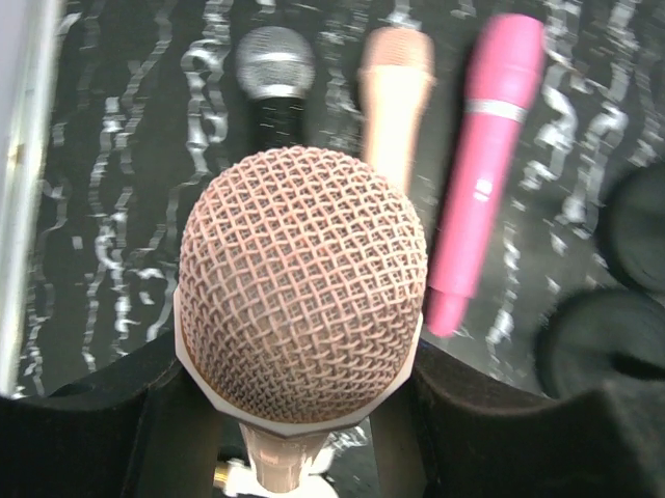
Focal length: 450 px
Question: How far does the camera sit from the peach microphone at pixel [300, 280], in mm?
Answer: 73 millimeters

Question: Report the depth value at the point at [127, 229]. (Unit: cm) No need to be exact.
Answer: 34 centimeters

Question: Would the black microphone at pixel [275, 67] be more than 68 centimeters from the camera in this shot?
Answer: no

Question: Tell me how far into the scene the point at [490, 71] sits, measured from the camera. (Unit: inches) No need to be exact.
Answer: 13 inches

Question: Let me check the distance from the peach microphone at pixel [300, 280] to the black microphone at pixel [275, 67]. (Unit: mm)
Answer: 258 millimeters

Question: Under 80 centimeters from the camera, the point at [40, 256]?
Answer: yes

